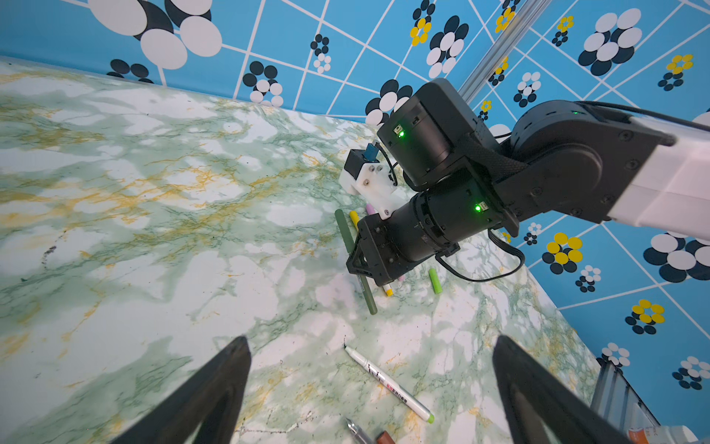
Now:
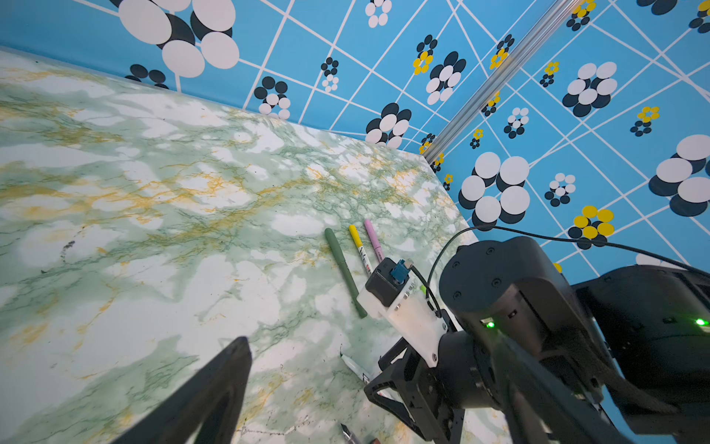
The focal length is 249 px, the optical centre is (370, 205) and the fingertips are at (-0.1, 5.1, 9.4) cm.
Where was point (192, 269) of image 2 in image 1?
[182, 268]
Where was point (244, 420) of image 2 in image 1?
[243, 420]
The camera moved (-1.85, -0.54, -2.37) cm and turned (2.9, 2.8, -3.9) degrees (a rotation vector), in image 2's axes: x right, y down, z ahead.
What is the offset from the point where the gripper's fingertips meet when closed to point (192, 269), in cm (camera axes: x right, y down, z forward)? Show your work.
Match in image 1: (182, 268)
Lens distortion: small
With the camera's turn undone = (182, 268) rotated by (-2.9, -2.8, 3.9) degrees = (155, 270)
Disparity in x = 155 - 192 = -37 px
Pixels from centre = 155 - 370 = -215 px
Depth = (focal length · move right - pixels from centre · move ahead) / disparity = (249 · (-1.85) - (-215) · (-2.37)) / (-37) = (-460.65 - 509.55) / (-37) = -970.2 / (-37) = 26.2 cm
Right of the camera ≈ -18.9 cm
Down from the camera ≈ 6.3 cm
Offset = (right, down, depth) - fingertips = (-18.9, 6.3, 26.2) - (-0.1, 5.1, 9.4) = (-18.8, 1.2, 16.8) cm
Between the fingers? no
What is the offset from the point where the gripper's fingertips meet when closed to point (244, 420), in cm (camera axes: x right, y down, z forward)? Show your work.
Match in image 1: (243, 420)
Lens distortion: small
With the camera's turn undone = (243, 420) rotated by (-2.9, -2.8, 3.9) degrees = (205, 439)
Disparity in x = 205 - 244 = -39 px
Pixels from centre = 205 - 370 = -165 px
Depth = (focal length · move right - pixels from centre · move ahead) / disparity = (249 · (-1.85) - (-165) · (-2.37)) / (-39) = (-460.65 - 391.05) / (-39) = -851.7 / (-39) = 21.8 cm
Right of the camera ≈ -11.1 cm
Down from the camera ≈ 17.6 cm
Offset = (right, down, depth) - fingertips = (-11.1, 17.6, 21.8) - (-0.1, 5.1, 9.4) = (-11.0, 12.5, 12.4) cm
Between the fingers? no
